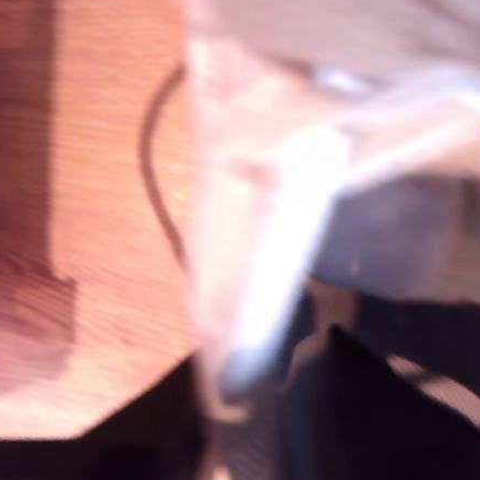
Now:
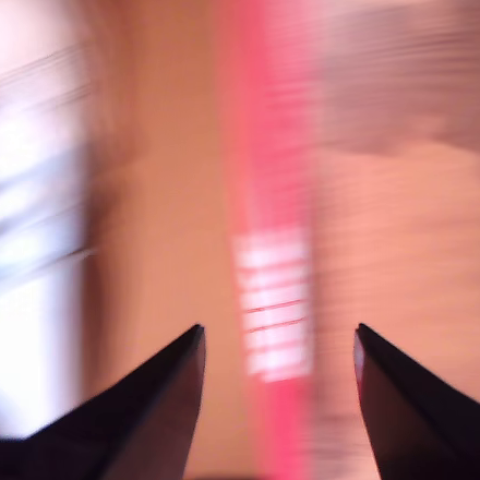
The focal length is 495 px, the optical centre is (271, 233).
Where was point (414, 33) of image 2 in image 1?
out of view
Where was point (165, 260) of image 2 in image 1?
out of view
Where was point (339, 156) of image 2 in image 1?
out of view
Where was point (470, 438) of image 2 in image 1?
on the gripper
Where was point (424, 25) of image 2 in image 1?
out of view
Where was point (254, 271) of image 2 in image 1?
out of view
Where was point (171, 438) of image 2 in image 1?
on the gripper
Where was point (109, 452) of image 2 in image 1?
on the gripper
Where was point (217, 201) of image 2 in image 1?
out of view
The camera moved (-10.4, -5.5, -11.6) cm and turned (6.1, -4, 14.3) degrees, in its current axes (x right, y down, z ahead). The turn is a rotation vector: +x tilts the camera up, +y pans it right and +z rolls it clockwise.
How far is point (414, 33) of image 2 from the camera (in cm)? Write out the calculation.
Same point in image 1: out of view, so can't triangulate
Depth ~ 24.3 cm
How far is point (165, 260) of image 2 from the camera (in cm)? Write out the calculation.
Same point in image 1: out of view, so can't triangulate
Depth ~ 28.7 cm
